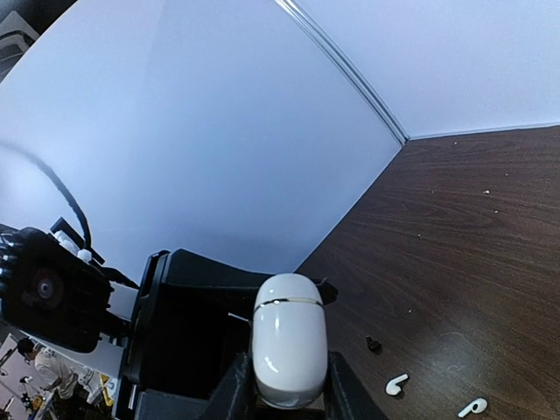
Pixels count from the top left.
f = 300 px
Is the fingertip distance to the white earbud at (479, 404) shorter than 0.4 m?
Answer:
Yep
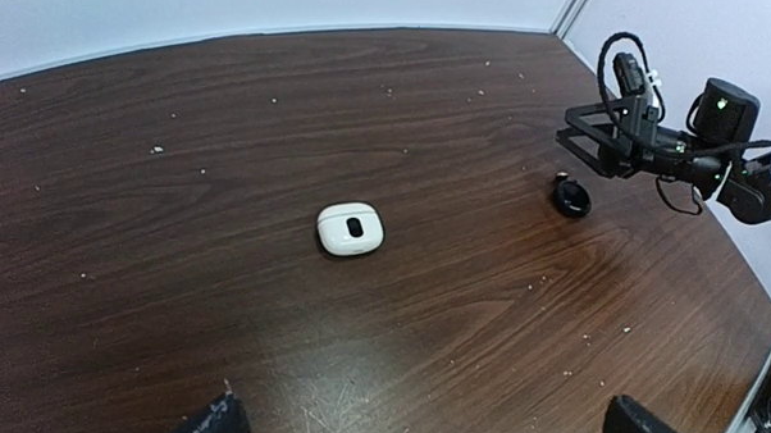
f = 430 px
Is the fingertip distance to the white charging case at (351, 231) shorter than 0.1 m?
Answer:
Nope
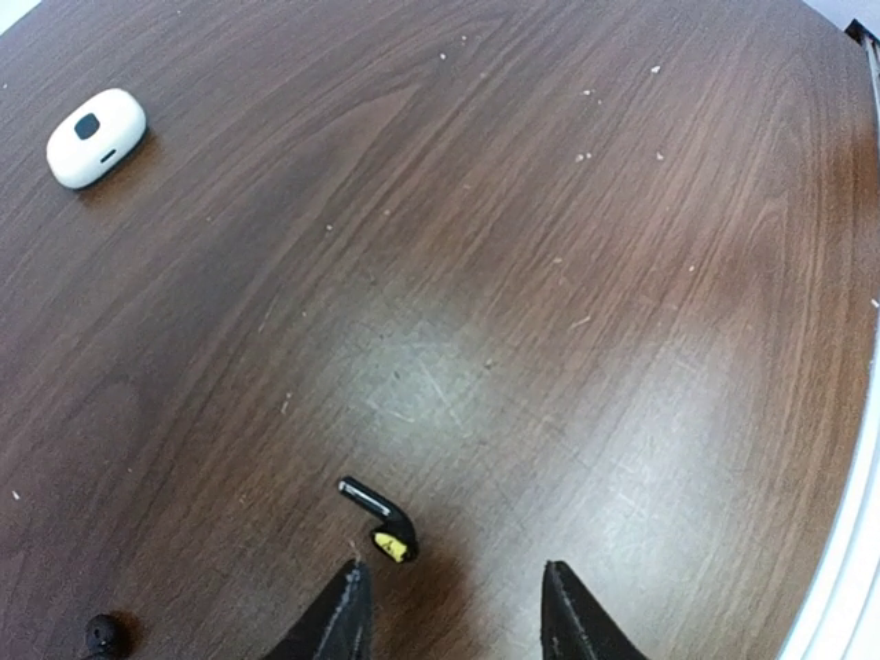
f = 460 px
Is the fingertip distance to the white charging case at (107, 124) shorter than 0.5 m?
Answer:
Yep
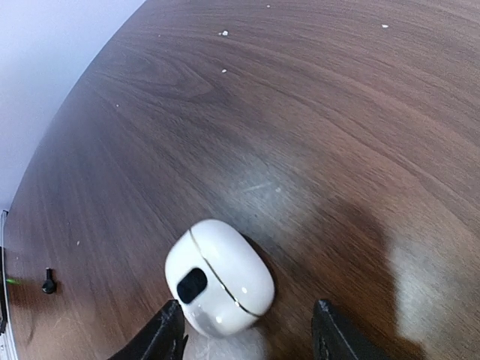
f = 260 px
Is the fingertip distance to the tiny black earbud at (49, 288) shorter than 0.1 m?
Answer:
Nope
